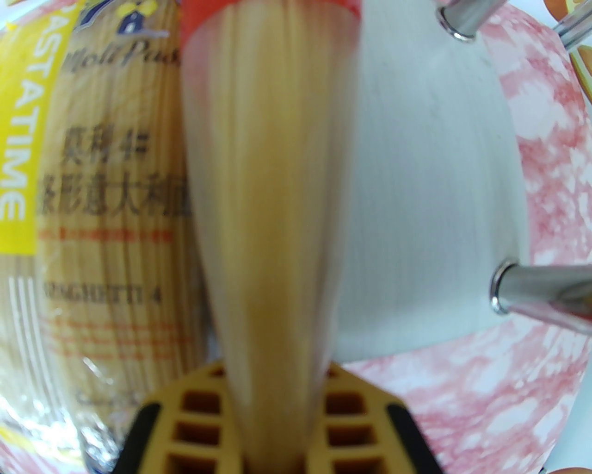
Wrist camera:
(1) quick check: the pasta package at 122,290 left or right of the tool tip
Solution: Left
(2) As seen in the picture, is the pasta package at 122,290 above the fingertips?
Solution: Yes
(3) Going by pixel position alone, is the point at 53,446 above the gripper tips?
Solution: No
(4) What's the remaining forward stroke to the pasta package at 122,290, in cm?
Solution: ~1.2 centimetres
